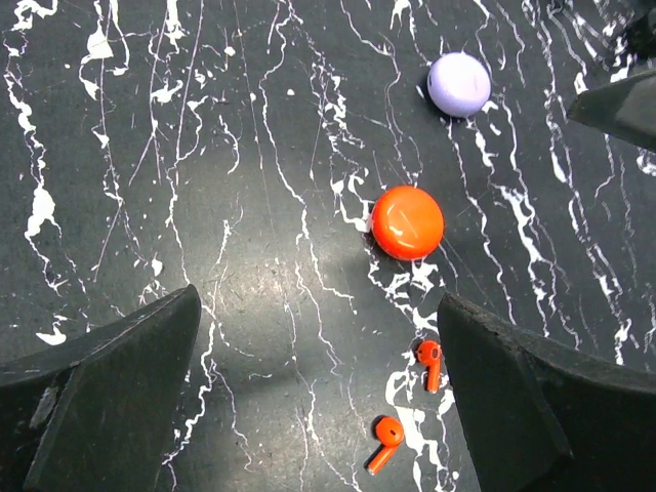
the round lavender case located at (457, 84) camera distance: 29.2 cm
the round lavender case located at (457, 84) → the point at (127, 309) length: 26.7 cm
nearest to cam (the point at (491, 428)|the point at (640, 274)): the point at (491, 428)
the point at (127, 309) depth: 22.0 cm
